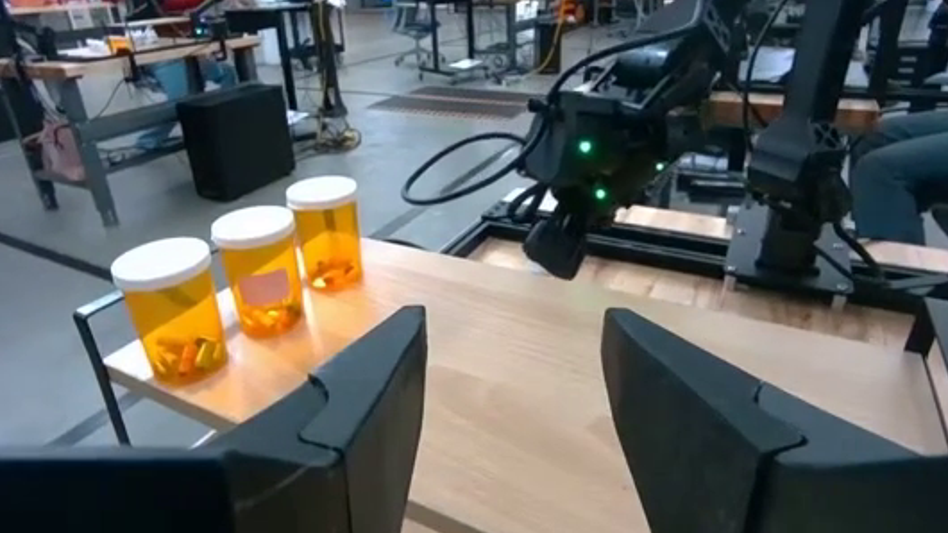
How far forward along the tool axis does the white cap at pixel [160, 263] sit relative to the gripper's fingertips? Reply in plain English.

Measured along the approach axis, the fingertips are short of the white cap at pixel [160, 263] by 16 cm.

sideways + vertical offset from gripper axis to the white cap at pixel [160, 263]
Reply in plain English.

The in-plane displacement from the gripper axis to the white cap at pixel [160, 263] amounts to 16 cm to the left and 5 cm down.

